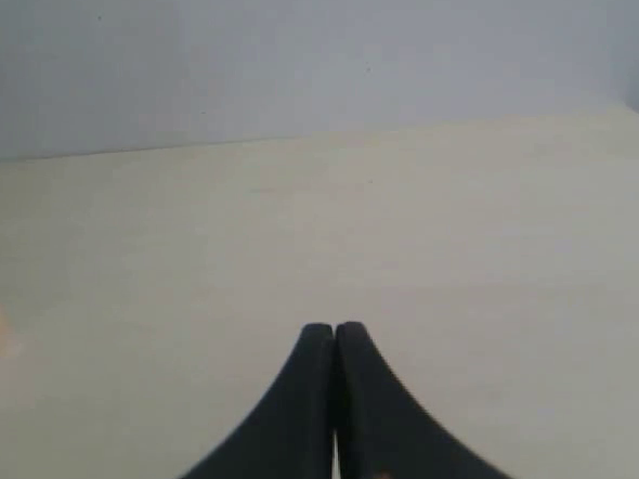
Question: What's nearer the camera in this picture, pixel (320, 220) or pixel (177, 389)?
A. pixel (320, 220)
B. pixel (177, 389)
Answer: B.

Question: What's nearer the camera in this picture, pixel (588, 460) or pixel (219, 55)?
A. pixel (588, 460)
B. pixel (219, 55)
Answer: A.

Question: What's nearer the camera in this picture, pixel (318, 152) or pixel (474, 437)?
A. pixel (474, 437)
B. pixel (318, 152)
Answer: A.

Question: camera to pixel (621, 245) distance pls
A. 17.7 inches
B. 30.5 inches
Answer: A.

Question: Tell me the distance between pixel (318, 152) and pixel (320, 220).
A. 3.7 inches
B. 10.9 inches
C. 18.7 inches
D. 6.3 inches
Answer: D.

Question: Roughly how far is pixel (474, 437) from pixel (219, 55) in the actual scene?
A. 19.7 inches
B. 43.1 inches
Answer: A.

